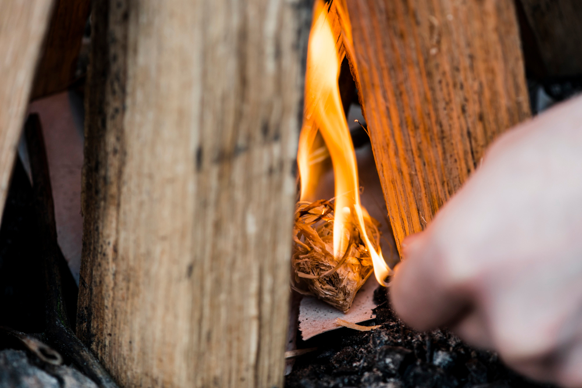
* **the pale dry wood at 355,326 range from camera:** 168 mm
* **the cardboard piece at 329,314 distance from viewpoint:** 182 mm
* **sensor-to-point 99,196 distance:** 134 mm
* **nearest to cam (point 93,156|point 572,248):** Point 572,248
